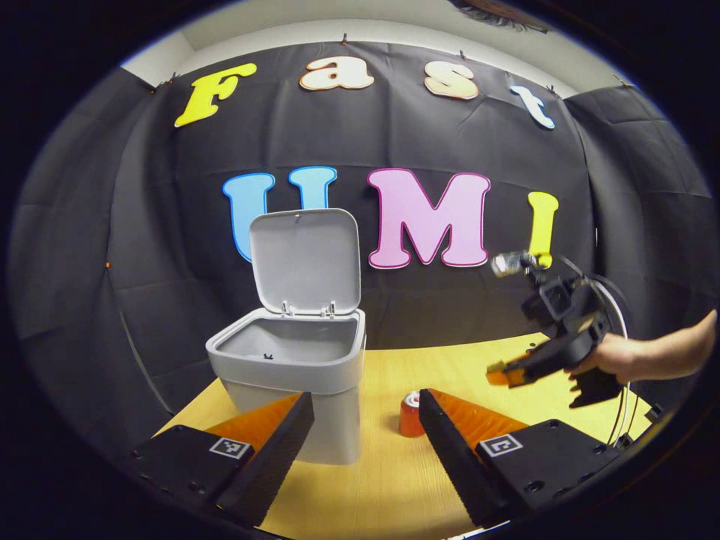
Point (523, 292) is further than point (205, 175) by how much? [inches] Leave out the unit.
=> 6.5
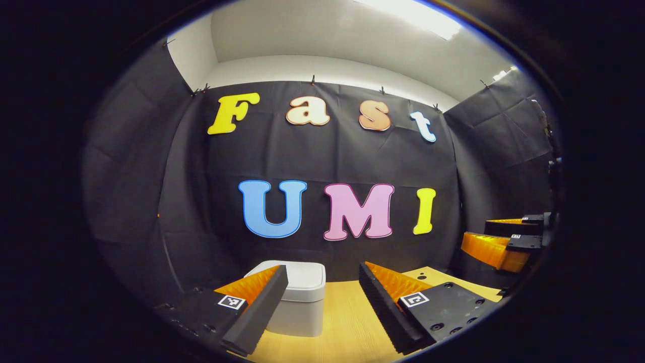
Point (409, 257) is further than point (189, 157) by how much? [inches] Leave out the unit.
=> 5.7
